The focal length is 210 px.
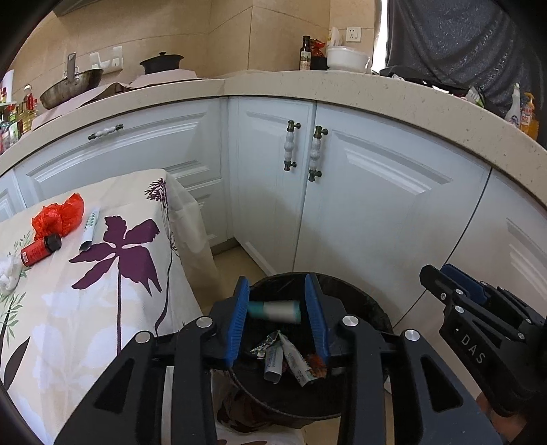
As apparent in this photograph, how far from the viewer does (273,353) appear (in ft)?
1.165

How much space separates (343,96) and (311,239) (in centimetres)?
35.0

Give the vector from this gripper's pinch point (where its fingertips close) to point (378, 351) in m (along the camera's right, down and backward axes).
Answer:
(0.036, 0.008, 0.073)

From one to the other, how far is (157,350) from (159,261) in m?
0.149

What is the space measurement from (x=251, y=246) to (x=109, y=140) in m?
0.679

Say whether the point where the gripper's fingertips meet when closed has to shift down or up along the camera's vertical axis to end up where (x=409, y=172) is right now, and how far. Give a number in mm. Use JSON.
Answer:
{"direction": "up", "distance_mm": 126}

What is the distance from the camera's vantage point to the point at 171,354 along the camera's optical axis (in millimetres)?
65

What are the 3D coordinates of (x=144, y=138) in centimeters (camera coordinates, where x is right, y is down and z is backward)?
(-41.4, -28.5, -51.5)

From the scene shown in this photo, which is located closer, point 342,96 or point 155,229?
point 155,229

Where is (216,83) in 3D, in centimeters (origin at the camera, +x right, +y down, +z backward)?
(-19.7, -47.7, -54.0)

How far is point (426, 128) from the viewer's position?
0.202 metres

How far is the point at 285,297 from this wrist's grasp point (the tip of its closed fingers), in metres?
0.291

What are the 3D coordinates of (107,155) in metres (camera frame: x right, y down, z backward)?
(-0.519, -0.228, -0.456)

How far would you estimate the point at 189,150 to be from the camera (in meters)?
0.641

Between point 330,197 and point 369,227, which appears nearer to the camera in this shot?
point 369,227

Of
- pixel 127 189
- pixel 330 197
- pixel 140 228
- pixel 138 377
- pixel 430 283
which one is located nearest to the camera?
pixel 138 377

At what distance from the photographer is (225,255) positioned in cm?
98.1

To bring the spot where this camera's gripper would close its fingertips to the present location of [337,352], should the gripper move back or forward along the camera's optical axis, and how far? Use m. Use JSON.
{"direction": "back", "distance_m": 0.066}

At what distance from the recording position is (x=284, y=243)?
645mm

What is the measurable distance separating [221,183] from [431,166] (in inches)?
28.46

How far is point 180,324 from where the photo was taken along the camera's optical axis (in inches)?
8.01

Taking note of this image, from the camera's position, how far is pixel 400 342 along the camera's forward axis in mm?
62

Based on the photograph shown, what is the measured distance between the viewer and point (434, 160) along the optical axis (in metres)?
0.231

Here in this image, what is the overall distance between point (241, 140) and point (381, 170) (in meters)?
0.475

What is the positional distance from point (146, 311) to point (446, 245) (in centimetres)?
39.2

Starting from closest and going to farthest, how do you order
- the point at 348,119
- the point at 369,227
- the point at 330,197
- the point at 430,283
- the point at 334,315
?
the point at 334,315 → the point at 430,283 → the point at 348,119 → the point at 369,227 → the point at 330,197

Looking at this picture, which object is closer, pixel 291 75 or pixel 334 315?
pixel 334 315
